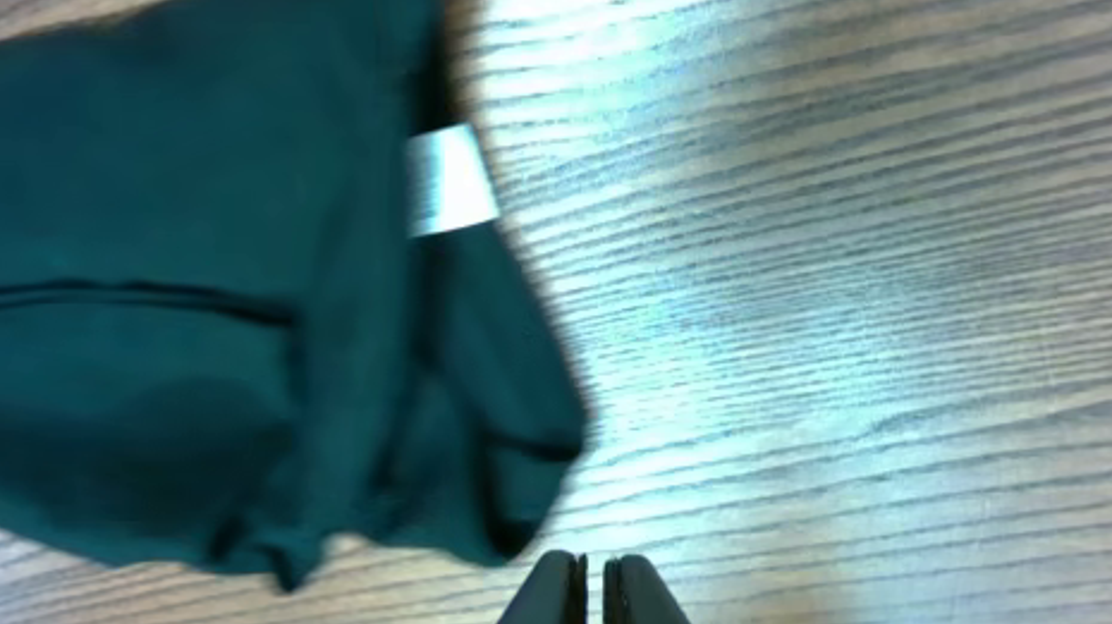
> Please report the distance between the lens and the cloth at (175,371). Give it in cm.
24.5 cm
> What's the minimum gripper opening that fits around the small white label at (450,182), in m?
0.020 m
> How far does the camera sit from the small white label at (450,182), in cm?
20.6 cm
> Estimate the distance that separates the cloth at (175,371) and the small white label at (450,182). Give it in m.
0.115 m
